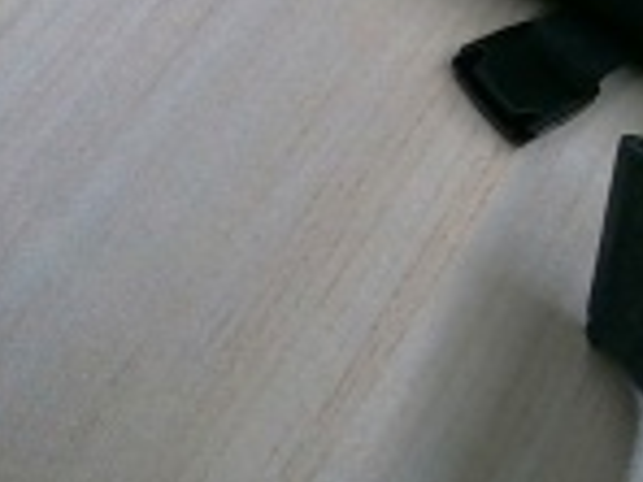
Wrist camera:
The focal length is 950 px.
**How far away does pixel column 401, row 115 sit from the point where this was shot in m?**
Roughly 0.120 m

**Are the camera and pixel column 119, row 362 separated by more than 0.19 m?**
Nope

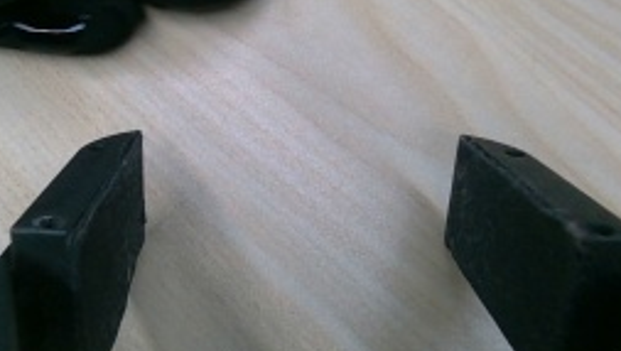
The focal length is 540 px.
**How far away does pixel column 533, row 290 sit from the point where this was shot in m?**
Roughly 0.077 m

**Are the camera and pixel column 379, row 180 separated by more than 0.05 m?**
Yep

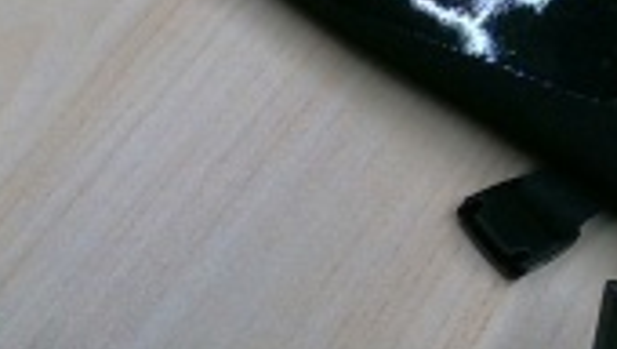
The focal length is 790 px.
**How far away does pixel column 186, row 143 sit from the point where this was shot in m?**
Roughly 0.127 m

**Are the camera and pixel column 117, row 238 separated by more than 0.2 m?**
Nope

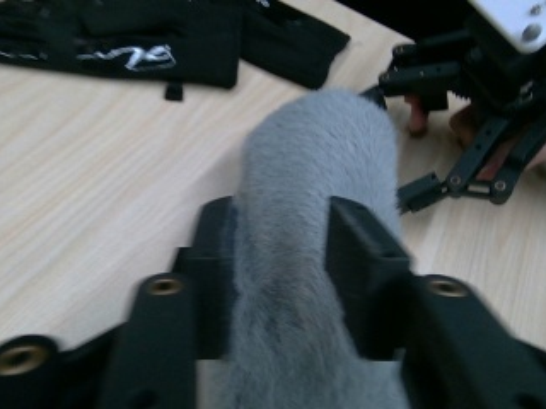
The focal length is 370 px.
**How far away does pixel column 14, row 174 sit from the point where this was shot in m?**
Roughly 0.205 m

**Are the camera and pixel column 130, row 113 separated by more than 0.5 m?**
Nope

